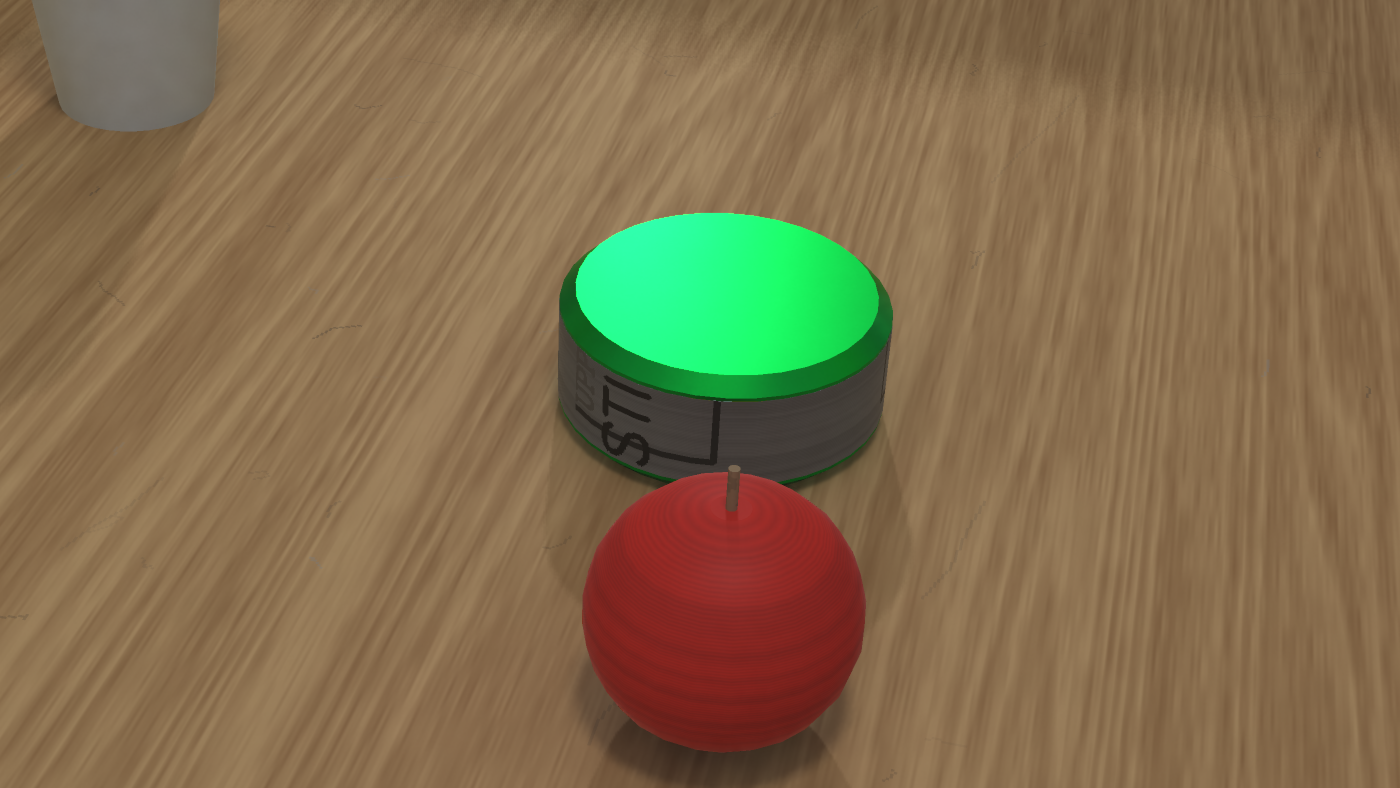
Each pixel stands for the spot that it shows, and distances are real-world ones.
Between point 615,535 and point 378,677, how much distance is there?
0.226 ft

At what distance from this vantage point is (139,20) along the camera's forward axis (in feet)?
2.22

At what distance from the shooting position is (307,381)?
1.957ft

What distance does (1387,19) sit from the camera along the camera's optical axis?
81.6 centimetres

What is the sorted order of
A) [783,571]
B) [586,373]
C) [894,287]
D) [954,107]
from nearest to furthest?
[783,571] → [586,373] → [894,287] → [954,107]

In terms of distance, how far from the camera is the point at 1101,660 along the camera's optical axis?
0.52 metres

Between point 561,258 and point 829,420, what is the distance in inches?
4.97

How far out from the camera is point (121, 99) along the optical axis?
27.31 inches

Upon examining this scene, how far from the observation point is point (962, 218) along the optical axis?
68.4cm

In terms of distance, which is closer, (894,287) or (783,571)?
(783,571)

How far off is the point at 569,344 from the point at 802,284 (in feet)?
0.20

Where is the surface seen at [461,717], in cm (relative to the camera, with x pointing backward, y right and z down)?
(-49.5, -5.2, 7.0)

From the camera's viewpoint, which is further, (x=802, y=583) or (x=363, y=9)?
(x=363, y=9)

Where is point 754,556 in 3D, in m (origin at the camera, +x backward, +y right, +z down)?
(-0.461, 0.011, 0.033)

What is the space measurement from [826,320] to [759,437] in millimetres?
37

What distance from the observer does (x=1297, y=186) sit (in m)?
0.71

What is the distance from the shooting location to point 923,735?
0.50 metres

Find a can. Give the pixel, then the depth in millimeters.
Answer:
(723, 348), 556 millimeters
